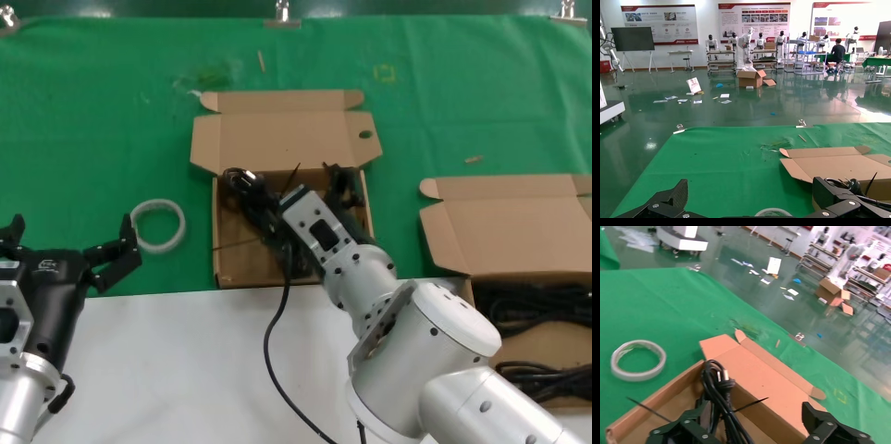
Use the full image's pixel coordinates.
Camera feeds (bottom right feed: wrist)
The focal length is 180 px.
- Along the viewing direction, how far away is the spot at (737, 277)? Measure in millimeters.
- It's about 3067 mm away.
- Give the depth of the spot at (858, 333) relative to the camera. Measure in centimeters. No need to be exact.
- I'd estimate 353 cm.
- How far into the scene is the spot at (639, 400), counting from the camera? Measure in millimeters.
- The depth is 292 mm.
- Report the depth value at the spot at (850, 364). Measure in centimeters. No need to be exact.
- Approximately 247 cm.
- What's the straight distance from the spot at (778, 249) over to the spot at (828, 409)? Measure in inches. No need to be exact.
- About 282 in, straight-line.
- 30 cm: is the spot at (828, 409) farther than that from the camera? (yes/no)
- yes
